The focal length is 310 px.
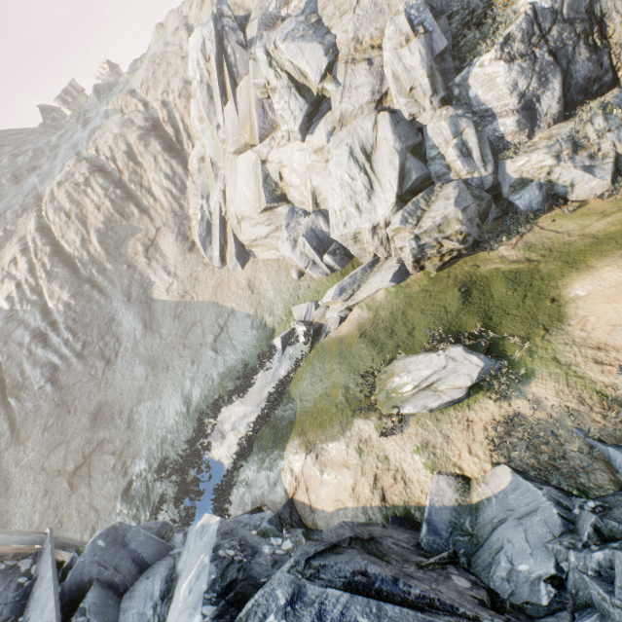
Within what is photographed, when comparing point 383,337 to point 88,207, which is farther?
point 88,207

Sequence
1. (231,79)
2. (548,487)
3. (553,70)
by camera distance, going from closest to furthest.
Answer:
(548,487) → (553,70) → (231,79)

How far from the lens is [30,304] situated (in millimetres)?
30291

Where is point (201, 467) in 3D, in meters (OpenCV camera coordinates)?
(-6.02, 8.67, 17.19)

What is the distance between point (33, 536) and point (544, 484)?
46.2ft

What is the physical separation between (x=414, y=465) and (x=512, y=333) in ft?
16.5

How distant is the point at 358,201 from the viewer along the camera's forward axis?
50.5ft

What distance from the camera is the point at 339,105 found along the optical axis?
1595cm

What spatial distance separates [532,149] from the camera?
11.6 m

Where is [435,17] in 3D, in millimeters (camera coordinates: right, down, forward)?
(5092, -12008, 12755)

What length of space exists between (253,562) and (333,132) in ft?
60.9

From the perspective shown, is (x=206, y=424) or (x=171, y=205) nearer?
(x=206, y=424)

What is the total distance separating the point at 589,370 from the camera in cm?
779

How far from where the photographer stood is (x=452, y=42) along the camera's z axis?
12846mm

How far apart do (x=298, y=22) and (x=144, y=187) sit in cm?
2205

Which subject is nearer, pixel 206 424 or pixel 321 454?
pixel 321 454

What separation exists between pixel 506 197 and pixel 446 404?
875cm

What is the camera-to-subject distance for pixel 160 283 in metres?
27.4

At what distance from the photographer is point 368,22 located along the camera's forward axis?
14277mm

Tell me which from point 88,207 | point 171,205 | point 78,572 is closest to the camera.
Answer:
point 78,572

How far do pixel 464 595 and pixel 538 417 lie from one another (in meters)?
5.01

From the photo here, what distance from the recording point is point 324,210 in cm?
1854

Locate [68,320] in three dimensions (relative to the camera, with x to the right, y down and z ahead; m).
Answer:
(-21.63, 0.89, 27.83)
